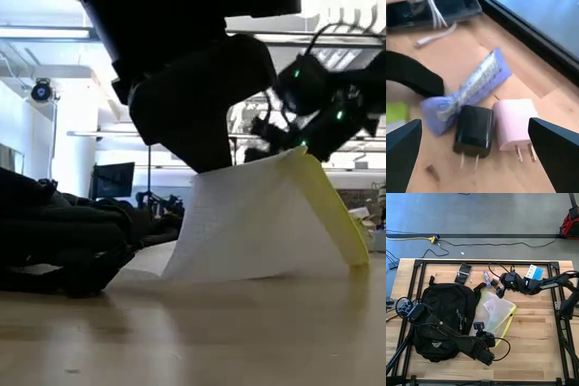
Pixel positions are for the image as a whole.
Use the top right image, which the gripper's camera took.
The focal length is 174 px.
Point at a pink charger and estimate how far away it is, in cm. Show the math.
Pixel: (514, 123)
Edge pixels: (514, 99), (517, 152)
Size in the image = √((517 − 514)² + (152 − 99)²) = 53 px
Actual size ≈ 5.1 cm
Depth = focal length × actual size / size in the image = 174 × 5.1 / 53 = 16.7 cm
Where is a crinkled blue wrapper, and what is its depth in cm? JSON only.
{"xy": [468, 91], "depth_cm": 17.5}
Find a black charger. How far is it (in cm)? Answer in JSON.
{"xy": [473, 128], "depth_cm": 15.2}
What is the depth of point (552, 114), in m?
0.199
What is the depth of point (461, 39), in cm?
25.9
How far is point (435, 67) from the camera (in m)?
0.225
